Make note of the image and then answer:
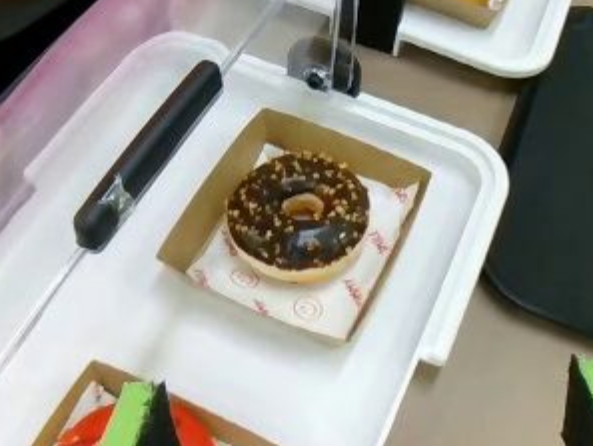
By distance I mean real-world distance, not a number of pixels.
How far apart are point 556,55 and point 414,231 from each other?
248 millimetres

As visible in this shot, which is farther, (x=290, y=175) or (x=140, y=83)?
(x=290, y=175)

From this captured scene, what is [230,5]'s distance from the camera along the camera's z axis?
1.161 feet

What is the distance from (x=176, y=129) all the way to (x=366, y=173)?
24.4 cm

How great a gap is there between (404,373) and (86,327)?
0.198m

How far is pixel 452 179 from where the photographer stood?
1.676 feet

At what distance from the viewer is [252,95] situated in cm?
53.5

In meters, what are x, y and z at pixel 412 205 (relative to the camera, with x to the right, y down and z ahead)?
(0.079, -0.012, 0.488)

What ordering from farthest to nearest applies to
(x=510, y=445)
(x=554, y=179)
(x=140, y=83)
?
(x=554, y=179)
(x=510, y=445)
(x=140, y=83)

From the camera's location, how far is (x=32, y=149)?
307mm

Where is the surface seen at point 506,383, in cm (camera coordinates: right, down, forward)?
(13.0, 10.1, 43.3)

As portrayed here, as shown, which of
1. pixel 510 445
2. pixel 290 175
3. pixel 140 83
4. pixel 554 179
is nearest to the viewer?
pixel 140 83

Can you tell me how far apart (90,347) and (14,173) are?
0.167m

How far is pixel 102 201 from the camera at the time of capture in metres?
0.246

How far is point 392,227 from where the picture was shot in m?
0.480

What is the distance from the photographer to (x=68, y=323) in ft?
1.450

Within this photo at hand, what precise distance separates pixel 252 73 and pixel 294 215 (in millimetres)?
139

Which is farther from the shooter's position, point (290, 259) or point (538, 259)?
point (538, 259)

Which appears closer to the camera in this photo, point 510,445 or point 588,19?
point 510,445

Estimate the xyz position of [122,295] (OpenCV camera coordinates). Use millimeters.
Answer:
(-112, 47, 456)

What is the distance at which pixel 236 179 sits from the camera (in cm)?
49.3

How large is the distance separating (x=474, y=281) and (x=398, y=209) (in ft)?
0.244

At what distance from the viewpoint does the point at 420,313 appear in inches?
17.94
